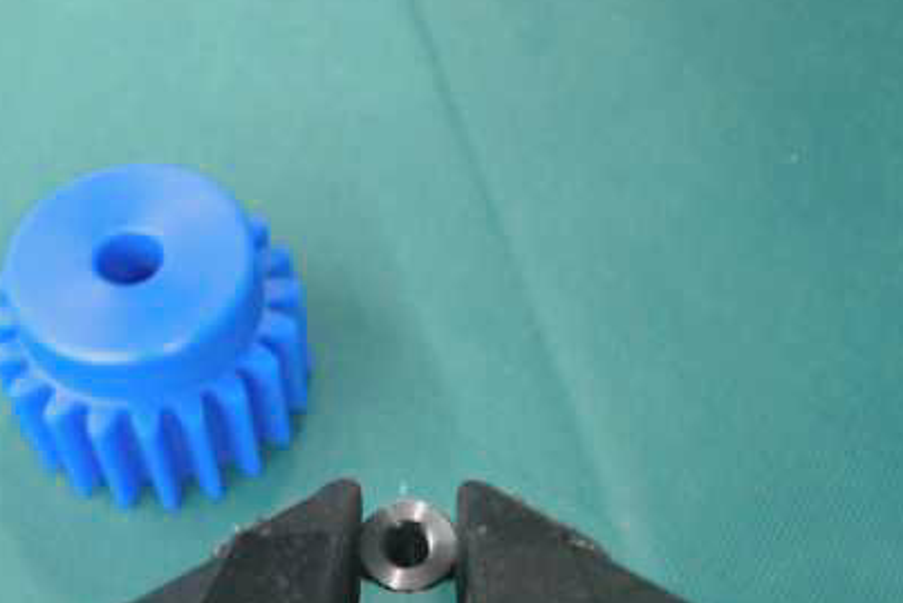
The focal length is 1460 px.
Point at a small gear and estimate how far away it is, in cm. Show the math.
Position in the image: (149, 355)
Edges: (72, 182), (224, 475)
Apparent span = √((224 - 72)² + (475 - 182)²) = 330 px
Physical span ≈ 6.7 cm
Depth = focal length × physical span / apparent span = 1460 × 6.7 / 330 = 29.6 cm
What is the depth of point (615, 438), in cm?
31.2
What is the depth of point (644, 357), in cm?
32.2
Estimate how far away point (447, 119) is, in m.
0.358
